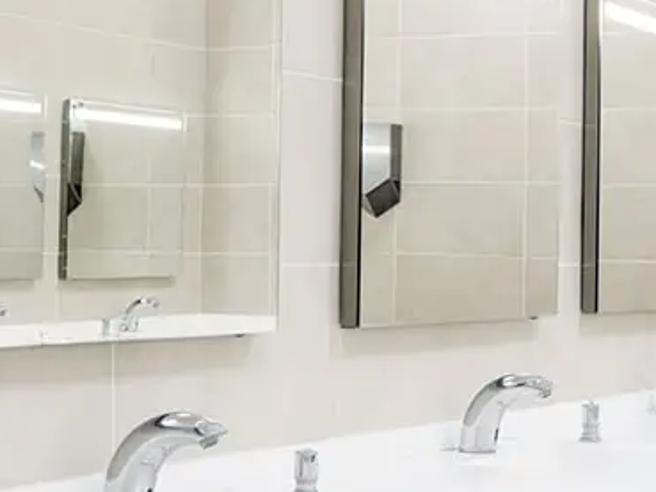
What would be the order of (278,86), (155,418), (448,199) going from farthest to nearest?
1. (448,199)
2. (278,86)
3. (155,418)

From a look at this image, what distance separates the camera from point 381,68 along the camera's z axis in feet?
9.20

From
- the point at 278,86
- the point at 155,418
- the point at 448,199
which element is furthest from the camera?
the point at 448,199

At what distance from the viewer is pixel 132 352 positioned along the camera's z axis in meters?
2.33

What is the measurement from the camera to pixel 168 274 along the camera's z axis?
7.78 ft

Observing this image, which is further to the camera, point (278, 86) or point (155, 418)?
point (278, 86)

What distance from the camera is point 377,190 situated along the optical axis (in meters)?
2.80

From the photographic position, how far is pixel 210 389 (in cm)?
246

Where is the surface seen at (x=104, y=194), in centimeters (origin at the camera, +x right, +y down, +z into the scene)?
(-29, -7, 226)

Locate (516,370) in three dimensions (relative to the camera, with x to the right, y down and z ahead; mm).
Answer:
(353, 233, 3256)

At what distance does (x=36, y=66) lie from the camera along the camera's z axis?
2.15 metres

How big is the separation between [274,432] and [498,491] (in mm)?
343

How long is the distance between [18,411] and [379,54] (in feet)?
3.12

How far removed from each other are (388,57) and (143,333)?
74 cm

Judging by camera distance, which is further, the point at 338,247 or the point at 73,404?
the point at 338,247

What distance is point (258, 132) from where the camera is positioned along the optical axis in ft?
8.24

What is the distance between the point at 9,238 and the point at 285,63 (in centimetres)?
65

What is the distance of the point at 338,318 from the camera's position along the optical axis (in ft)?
9.02

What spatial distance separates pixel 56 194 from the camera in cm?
219

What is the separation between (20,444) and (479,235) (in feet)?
3.79

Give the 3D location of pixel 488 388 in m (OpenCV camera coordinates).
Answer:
(0.26, 0.23, 2.87)

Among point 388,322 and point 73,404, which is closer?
point 73,404

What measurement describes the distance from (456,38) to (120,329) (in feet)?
3.27
